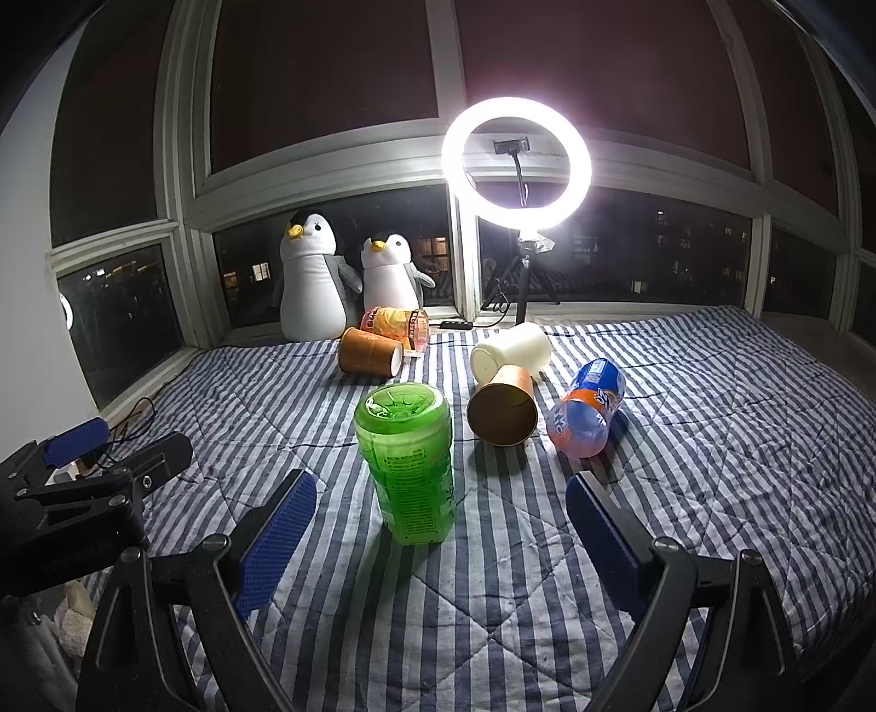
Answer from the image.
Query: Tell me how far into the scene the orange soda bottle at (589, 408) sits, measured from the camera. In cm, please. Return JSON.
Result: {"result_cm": 29.0}
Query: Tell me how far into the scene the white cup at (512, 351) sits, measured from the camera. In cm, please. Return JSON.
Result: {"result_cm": 41.7}
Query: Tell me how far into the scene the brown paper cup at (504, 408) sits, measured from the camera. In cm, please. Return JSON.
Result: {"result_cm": 34.3}
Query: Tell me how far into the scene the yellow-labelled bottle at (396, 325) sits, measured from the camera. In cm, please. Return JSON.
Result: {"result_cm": 52.4}
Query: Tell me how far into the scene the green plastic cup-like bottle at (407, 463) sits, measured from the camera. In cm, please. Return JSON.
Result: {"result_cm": 19.3}
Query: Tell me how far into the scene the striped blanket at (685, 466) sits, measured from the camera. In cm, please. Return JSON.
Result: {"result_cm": 27.1}
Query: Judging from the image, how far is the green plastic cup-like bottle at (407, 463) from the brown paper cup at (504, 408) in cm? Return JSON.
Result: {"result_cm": 17.4}
